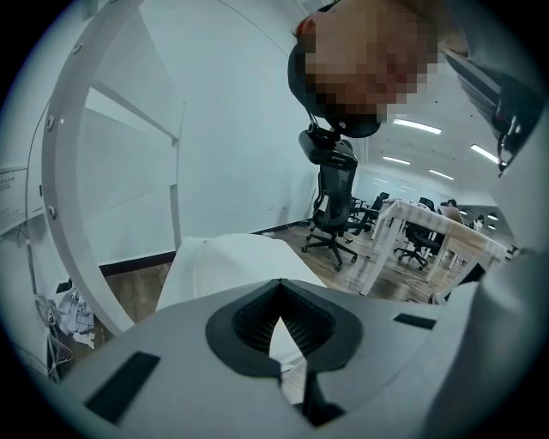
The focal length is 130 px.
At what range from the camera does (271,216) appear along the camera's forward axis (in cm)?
149.8

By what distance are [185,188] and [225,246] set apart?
1.952 feet

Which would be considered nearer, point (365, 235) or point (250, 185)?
point (250, 185)

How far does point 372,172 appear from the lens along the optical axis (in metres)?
5.14

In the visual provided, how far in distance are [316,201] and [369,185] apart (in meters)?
5.15

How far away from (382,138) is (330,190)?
5.56 meters

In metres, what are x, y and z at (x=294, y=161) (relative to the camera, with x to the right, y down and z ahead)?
(0.240, -0.692, 1.498)

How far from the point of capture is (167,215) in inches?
25.77

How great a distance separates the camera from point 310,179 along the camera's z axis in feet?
6.58

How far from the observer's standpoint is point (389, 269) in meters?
1.17

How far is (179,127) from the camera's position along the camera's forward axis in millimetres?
245

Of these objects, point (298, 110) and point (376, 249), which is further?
point (376, 249)

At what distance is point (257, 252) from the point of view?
0.38m

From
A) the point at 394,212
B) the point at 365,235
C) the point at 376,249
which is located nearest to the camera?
the point at 394,212

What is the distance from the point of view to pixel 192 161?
26.63 inches

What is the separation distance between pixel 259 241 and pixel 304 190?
166.7 centimetres

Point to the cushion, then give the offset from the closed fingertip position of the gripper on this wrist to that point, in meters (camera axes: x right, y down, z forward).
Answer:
[226, 261], offset (-0.132, 0.058, 0.204)

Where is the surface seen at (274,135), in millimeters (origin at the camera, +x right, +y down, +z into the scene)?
(-8, -784, 1111)
